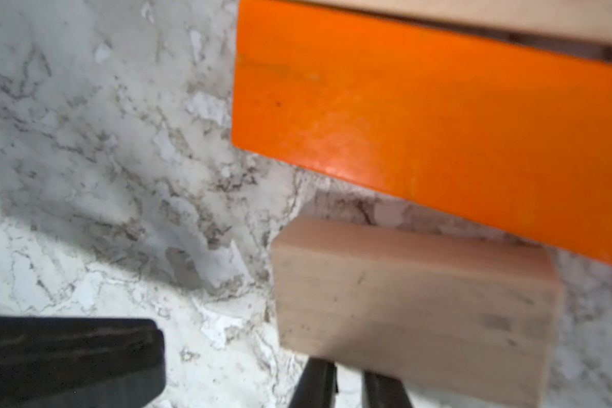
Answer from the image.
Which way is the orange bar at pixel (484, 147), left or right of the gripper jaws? right
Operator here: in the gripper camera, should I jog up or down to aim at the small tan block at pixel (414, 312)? up
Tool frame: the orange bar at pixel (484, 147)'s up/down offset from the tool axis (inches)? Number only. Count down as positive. -2.6
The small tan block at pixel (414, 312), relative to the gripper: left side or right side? right
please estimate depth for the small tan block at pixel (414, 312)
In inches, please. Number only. 2.8
